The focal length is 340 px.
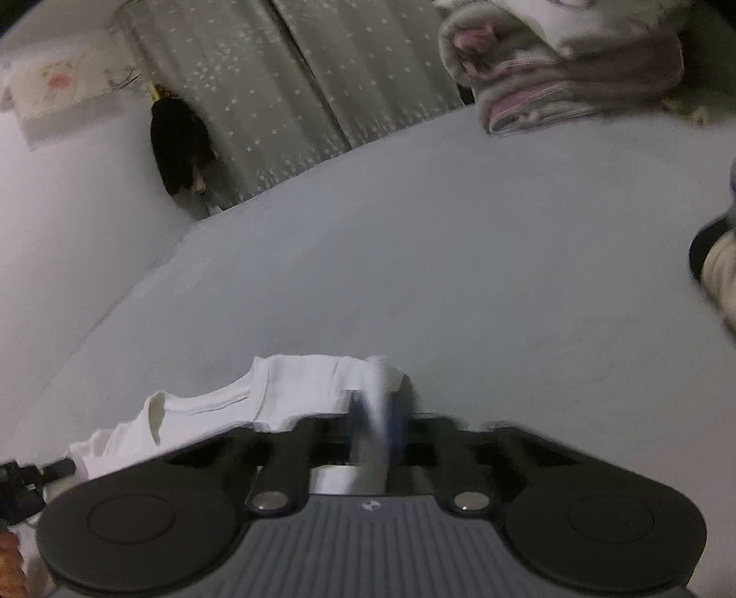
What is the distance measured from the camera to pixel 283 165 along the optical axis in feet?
7.428

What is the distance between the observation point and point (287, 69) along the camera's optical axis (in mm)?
1800

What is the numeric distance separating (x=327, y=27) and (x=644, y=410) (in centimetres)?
244.3

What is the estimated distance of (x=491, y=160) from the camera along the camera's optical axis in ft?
1.417

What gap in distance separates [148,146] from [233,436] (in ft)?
9.679

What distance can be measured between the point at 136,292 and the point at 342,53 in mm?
1862

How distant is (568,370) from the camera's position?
0.146 metres

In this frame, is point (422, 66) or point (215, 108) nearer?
point (422, 66)

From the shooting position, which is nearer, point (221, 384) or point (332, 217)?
point (221, 384)

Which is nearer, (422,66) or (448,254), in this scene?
(448,254)

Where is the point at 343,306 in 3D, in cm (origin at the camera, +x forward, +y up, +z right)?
(28.7, 1.1, -2.3)

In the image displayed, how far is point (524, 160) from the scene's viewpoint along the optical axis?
1.254ft

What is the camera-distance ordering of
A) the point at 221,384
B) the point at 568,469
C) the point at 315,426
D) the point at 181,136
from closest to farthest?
the point at 568,469 < the point at 315,426 < the point at 221,384 < the point at 181,136

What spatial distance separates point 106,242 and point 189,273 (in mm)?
1649

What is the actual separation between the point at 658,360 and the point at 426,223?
0.268 meters

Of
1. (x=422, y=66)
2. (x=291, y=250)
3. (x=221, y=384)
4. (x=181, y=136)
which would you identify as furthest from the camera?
(x=181, y=136)

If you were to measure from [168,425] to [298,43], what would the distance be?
94.24 inches

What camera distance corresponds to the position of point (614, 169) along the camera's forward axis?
268 mm

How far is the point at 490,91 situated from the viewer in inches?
20.78

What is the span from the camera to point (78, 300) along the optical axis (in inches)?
57.48

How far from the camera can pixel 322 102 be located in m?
1.935

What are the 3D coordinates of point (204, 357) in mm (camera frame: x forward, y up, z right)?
(333, -40, -177)

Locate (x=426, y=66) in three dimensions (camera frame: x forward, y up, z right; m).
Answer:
(1.685, 1.578, 0.343)
